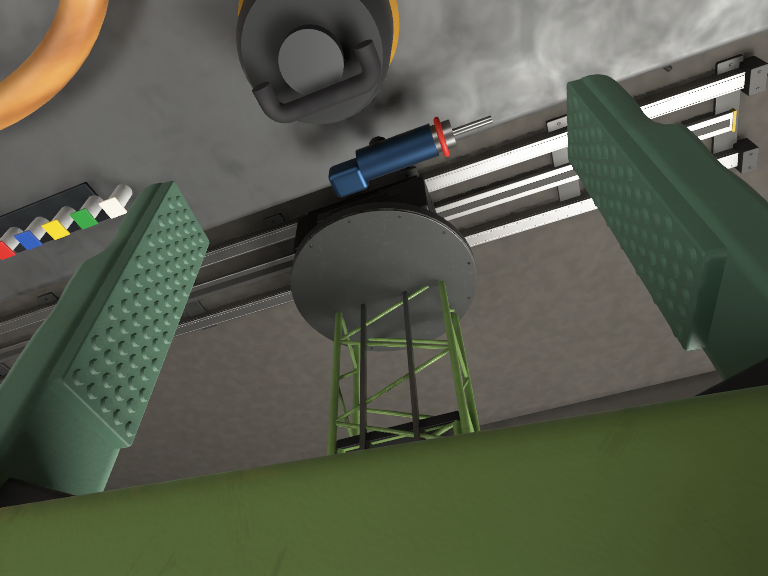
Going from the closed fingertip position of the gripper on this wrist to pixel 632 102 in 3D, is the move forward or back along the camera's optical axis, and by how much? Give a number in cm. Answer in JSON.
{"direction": "back", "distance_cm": 3.0}

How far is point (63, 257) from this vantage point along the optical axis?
2.240ft

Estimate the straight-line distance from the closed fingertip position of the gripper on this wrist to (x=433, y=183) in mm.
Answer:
1321

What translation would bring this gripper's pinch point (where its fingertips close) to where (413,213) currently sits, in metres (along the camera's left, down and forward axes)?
(-0.073, -0.143, 1.092)

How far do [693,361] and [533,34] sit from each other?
6.242ft

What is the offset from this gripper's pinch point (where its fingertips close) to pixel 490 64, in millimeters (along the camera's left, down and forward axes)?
(-113, -197, 394)

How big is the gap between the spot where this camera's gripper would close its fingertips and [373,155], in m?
0.403

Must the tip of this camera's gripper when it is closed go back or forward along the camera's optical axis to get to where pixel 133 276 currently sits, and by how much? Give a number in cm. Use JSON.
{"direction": "back", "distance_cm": 2.6}

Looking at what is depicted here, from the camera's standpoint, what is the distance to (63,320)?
10.3 centimetres

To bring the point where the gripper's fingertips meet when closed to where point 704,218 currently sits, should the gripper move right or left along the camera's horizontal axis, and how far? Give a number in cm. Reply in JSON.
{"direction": "right", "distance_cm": 5.3}

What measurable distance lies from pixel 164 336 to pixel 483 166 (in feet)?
4.460

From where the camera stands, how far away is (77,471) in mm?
94

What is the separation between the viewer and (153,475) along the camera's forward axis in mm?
2455

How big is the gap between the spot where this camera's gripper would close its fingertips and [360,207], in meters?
1.114

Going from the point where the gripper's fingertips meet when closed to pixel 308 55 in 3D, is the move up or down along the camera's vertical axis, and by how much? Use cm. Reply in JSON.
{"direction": "up", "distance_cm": 15.3}

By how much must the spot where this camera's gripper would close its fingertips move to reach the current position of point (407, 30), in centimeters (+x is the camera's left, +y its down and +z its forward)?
(-2.7, -22.0, 37.1)

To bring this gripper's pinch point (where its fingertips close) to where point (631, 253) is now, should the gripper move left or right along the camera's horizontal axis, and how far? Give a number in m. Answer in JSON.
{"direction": "right", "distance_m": 0.053}

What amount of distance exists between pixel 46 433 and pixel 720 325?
11.2 centimetres

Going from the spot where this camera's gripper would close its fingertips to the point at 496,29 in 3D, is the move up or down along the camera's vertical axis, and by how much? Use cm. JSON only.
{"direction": "up", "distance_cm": 22.2}

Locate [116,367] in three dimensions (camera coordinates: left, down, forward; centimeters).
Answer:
(5.4, 1.6, 10.5)
